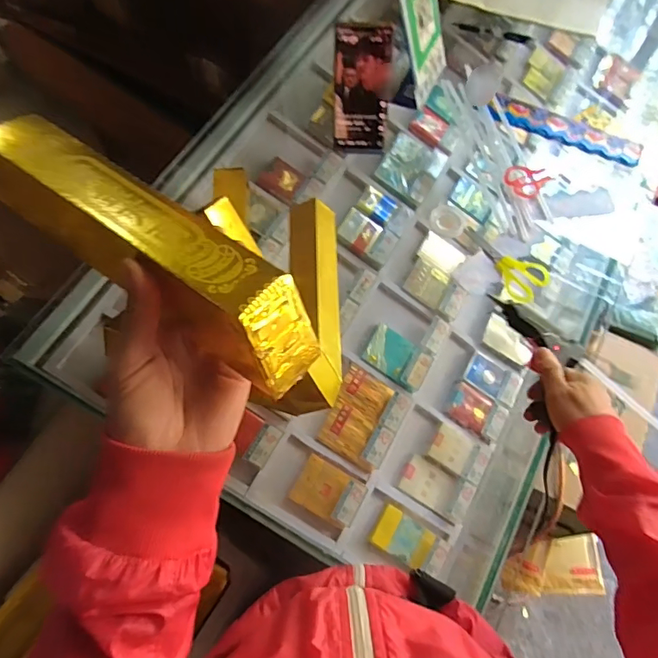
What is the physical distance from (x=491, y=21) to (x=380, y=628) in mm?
1026

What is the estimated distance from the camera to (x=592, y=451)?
1.398 feet

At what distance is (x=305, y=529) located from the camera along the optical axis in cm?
64.7

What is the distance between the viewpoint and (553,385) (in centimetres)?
48.4

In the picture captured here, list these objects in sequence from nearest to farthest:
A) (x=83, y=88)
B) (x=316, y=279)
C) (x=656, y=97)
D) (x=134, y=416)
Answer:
(x=134, y=416) < (x=316, y=279) < (x=656, y=97) < (x=83, y=88)

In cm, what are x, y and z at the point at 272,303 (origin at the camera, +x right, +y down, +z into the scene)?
(-3.0, -1.3, 25.7)

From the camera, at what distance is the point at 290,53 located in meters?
0.811

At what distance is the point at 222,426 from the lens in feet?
0.941

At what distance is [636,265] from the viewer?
886 millimetres

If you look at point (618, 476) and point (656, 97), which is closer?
point (618, 476)

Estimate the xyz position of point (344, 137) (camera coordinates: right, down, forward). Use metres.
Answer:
(0.021, -0.266, 0.690)

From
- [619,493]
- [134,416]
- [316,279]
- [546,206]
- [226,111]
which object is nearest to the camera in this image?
[134,416]

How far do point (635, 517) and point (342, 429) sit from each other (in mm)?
374

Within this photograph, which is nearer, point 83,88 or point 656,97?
point 656,97

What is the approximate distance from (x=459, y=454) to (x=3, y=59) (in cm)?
214.2

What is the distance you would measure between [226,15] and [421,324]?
0.850m

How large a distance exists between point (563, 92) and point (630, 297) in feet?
1.382

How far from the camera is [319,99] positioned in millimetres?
794

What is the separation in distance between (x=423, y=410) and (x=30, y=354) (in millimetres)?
520

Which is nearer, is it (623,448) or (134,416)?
(134,416)

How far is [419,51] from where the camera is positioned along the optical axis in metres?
0.691

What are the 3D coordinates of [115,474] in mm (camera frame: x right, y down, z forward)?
(-112, 76, 258)

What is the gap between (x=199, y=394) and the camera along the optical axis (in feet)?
0.952
